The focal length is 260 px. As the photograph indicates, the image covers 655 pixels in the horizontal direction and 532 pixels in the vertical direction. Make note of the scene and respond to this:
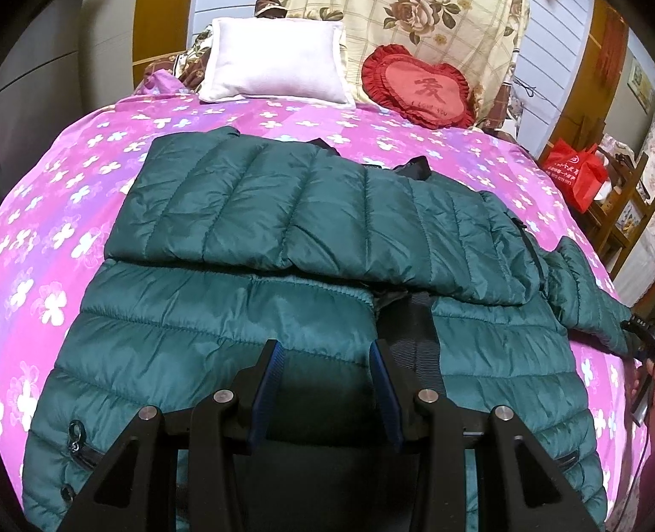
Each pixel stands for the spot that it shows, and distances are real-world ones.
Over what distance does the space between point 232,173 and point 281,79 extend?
542 mm

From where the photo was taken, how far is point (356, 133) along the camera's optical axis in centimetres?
45.4

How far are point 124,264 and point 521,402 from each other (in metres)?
0.300

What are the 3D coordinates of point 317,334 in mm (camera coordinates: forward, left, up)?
(142, 5, -38)

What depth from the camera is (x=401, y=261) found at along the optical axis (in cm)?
16.3

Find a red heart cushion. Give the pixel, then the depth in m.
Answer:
(421, 92), 0.718 m

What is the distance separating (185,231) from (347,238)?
4.12 inches

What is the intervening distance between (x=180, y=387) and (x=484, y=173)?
633mm

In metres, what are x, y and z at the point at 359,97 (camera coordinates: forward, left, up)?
(0.762, -0.109, 0.581)

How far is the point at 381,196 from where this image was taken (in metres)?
0.201

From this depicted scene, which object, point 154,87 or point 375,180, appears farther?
point 154,87

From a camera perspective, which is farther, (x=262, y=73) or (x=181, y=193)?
(x=262, y=73)

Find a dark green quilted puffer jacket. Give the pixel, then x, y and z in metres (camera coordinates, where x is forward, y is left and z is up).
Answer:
[251, 309], at (0.145, 0.044, -0.025)

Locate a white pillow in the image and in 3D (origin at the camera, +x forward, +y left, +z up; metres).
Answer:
(276, 62), at (0.521, 0.131, 0.534)

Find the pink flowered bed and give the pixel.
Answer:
[72, 173]

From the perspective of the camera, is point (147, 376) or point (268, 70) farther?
point (268, 70)

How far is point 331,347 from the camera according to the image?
139 millimetres

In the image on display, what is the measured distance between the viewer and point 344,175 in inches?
8.16

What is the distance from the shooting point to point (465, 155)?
21.15 inches

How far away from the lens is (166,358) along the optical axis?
114 mm

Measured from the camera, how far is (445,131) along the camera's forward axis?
722 millimetres
